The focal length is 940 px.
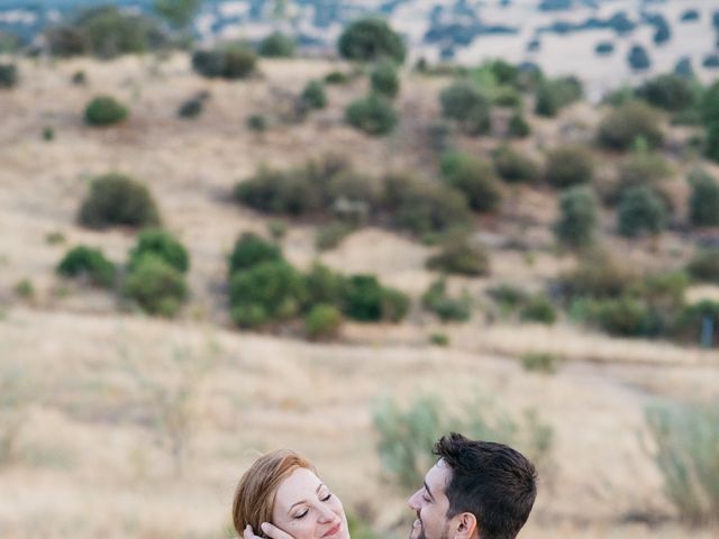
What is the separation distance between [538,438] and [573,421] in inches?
173

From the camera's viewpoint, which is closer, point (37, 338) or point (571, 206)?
point (37, 338)

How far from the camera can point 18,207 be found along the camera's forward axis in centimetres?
3228

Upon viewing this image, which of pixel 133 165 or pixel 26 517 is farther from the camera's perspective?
pixel 133 165

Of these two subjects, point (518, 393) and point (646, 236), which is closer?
point (518, 393)

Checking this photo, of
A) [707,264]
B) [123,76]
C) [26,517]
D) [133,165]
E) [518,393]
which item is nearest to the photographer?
[26,517]

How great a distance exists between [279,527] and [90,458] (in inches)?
420

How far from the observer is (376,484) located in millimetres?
11398

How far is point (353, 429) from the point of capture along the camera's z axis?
15.5m

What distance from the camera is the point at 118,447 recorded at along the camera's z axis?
13570mm

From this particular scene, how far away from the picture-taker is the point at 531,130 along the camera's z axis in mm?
41594

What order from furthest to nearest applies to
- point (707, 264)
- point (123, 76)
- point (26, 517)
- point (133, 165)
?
point (123, 76)
point (133, 165)
point (707, 264)
point (26, 517)

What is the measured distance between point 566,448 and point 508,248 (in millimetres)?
19581

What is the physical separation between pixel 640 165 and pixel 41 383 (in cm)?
2625

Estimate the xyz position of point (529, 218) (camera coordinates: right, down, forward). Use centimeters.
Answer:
(632, -190, 3488)

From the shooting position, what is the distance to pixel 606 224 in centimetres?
3447

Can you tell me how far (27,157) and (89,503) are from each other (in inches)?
1162

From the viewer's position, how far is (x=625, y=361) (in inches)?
828

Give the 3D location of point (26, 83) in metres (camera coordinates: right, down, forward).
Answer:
(-14.90, -8.32, 42.00)

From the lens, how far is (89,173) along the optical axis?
3528 cm

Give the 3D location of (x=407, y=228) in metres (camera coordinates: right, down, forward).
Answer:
(1.70, -1.46, 33.41)

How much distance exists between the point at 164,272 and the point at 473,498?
21804mm

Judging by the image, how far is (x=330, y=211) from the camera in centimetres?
3444
